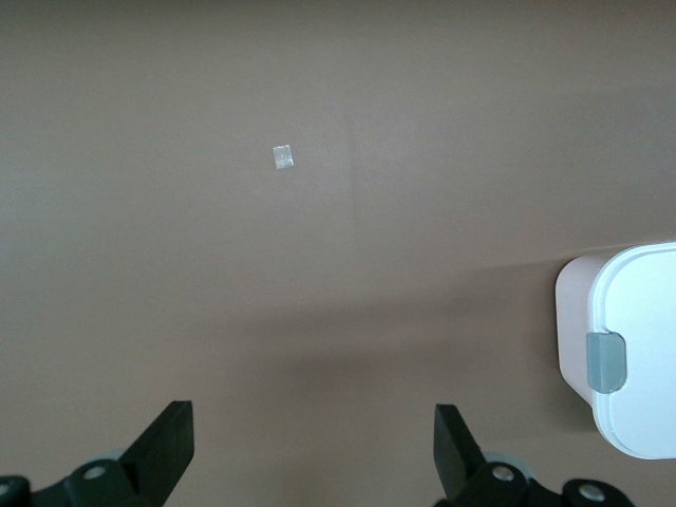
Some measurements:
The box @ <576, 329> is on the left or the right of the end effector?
right
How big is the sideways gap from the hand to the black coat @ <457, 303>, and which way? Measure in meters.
black coat not found
